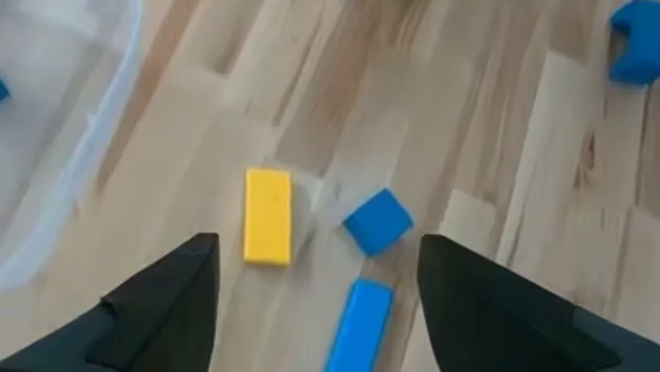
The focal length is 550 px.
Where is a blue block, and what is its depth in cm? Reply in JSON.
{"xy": [355, 347], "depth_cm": 33.8}
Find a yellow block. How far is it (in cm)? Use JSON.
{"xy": [268, 186], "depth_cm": 36.1}
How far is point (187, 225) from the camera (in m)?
0.361
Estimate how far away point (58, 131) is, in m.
0.365
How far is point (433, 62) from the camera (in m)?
0.421
